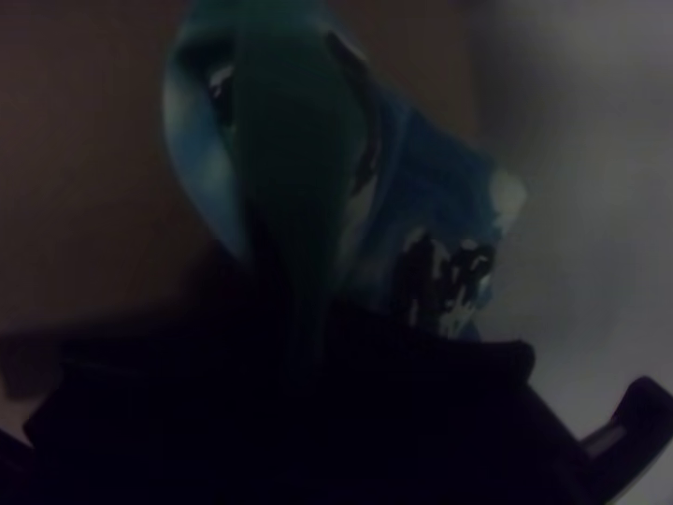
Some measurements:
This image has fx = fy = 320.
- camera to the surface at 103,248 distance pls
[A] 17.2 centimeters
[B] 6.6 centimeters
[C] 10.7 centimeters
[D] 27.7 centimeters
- B
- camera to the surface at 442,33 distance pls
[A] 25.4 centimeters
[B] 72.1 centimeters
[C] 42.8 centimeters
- A
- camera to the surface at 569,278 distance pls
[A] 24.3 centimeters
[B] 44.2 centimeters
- B
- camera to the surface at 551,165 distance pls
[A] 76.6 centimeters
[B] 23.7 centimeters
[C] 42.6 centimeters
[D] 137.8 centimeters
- C
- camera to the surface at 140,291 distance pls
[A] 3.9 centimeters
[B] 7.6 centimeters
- B
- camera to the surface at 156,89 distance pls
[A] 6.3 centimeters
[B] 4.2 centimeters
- A
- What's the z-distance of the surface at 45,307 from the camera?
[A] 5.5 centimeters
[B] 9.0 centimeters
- A
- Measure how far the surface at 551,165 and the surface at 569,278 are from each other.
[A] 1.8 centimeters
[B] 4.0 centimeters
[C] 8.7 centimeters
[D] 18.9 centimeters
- D
